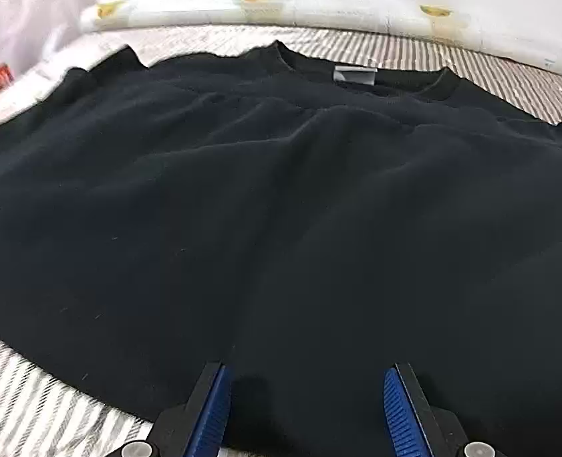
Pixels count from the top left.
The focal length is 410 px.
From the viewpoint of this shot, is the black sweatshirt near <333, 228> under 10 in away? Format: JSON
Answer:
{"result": true}
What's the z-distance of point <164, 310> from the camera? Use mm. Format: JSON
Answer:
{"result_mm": 153}
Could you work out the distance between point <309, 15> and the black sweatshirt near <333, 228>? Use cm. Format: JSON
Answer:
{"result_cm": 44.0}
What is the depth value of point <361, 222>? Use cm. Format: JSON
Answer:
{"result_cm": 17.9}
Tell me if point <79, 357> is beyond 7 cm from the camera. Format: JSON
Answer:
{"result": true}
